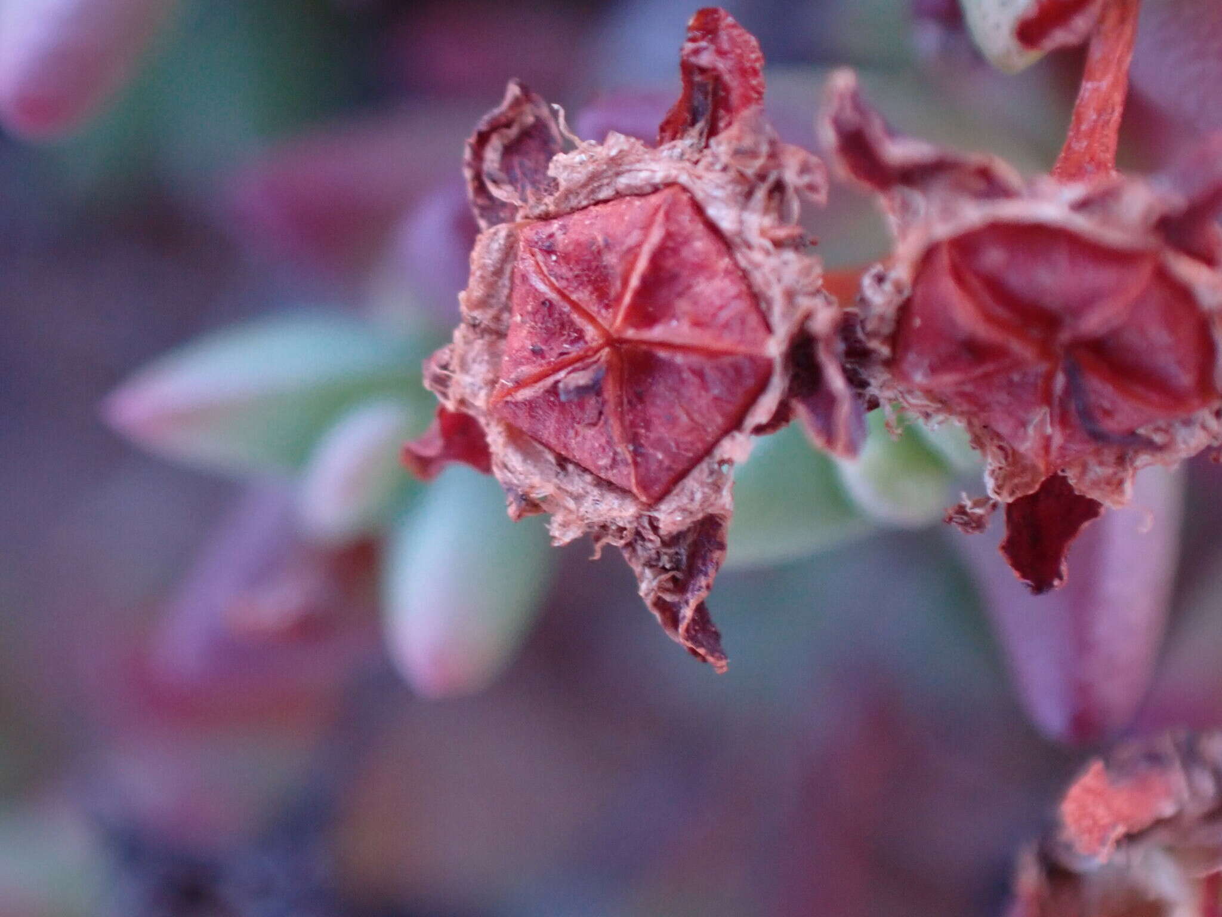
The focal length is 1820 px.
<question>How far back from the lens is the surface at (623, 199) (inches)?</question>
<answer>1.3 in.</answer>
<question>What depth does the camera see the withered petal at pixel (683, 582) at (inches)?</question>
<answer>1.3 in.</answer>
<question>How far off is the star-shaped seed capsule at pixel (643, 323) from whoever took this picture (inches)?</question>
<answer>1.2 in.</answer>
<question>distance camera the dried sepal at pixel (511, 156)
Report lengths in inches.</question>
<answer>1.4 in.</answer>
